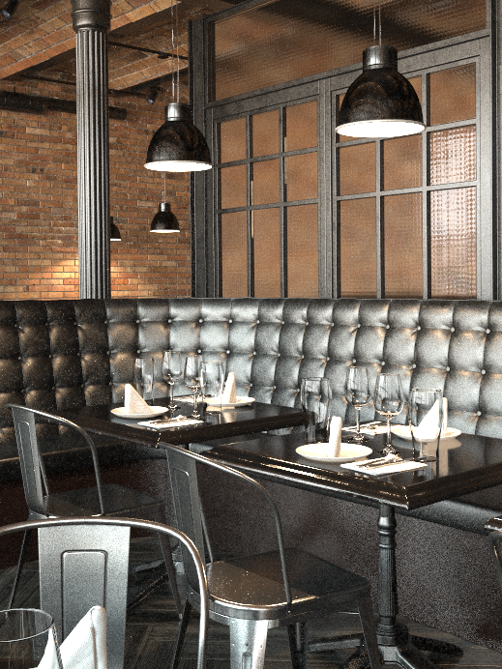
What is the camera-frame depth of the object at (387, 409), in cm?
266.6
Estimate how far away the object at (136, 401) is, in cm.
348.0
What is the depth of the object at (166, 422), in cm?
327.8
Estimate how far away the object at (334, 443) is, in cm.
261.3
